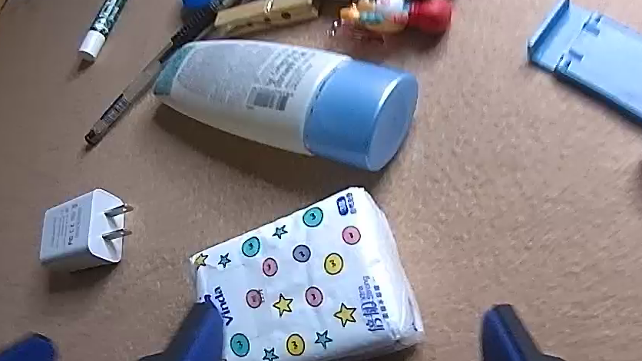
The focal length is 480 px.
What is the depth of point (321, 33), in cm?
22.9
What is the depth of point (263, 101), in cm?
18.8
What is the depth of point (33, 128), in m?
0.307
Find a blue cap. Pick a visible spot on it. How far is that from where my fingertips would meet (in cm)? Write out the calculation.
Where the fingertips would meet: pixel (353, 318), depth ≈ 12.9 cm
Blue cap: pixel (358, 121), depth ≈ 16.9 cm
Forward = object depth − fingertip depth = 16.9 − 12.9 = 4.0 cm
Right of the fingertips ≈ 0.2 cm
Down from the fingertips ≈ -6.0 cm
Total distance = √(forward² + right² + down²) = √(4.0² + 0.2² + (-6.0)²) = 7.2 cm
